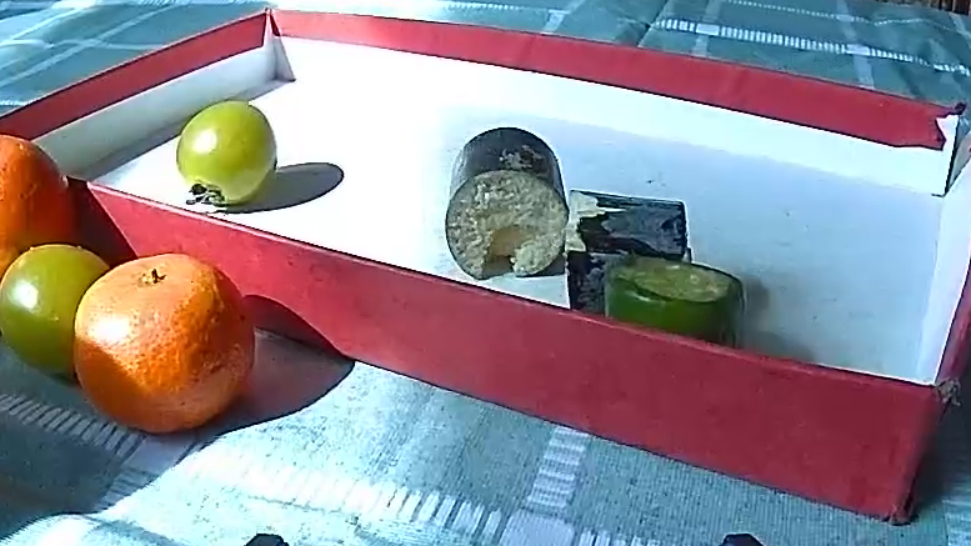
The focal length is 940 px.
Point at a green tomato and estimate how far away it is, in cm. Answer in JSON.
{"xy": [228, 150], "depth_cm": 28.8}
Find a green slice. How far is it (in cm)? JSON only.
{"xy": [671, 297], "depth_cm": 19.6}
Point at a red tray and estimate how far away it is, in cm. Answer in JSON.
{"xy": [640, 391], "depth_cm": 19.3}
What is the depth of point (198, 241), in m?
0.23
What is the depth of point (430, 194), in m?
0.32
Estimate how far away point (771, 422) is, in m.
0.18
